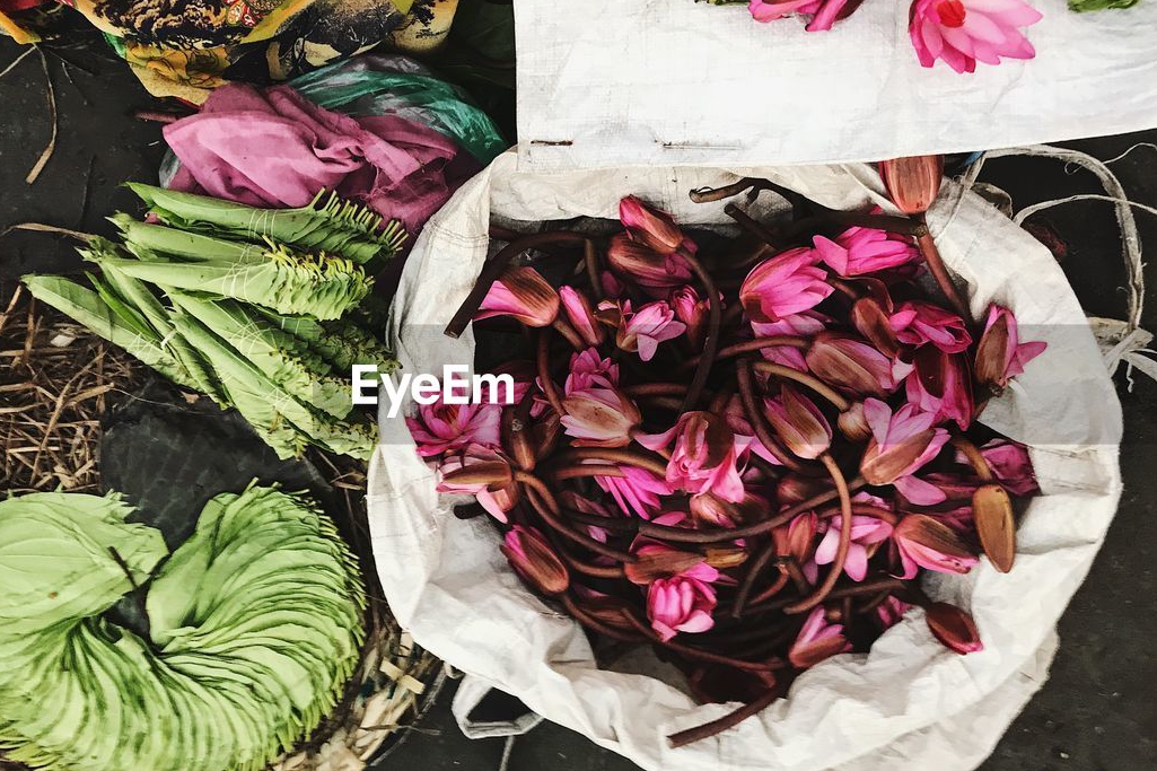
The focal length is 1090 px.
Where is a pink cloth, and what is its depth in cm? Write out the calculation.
Pixel: (312, 156)
Endpoints: (164, 136), (467, 176)
Size in pixels = sqrt((467 - 164)**2 + (176 - 136)**2) = 306 px
Real size ~ 20.3 cm
Distance from the camera = focal length * real size / size in pixels = 1090 * 20.3 / 306 = 72.3 cm
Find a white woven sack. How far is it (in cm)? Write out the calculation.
Pixel: (843, 697)
Endpoints: (375, 471), (1080, 580)
Size in pixels = sqrt((1080 - 375)**2 + (580 - 471)**2) = 713 px
Real size ~ 45.4 cm
Distance from the camera = focal length * real size / size in pixels = 1090 * 45.4 / 713 = 69.4 cm
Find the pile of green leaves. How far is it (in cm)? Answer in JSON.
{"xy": [147, 638], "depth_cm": 82.1}
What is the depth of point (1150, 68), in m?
0.591
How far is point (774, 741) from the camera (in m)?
0.688
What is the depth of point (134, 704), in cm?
78.8
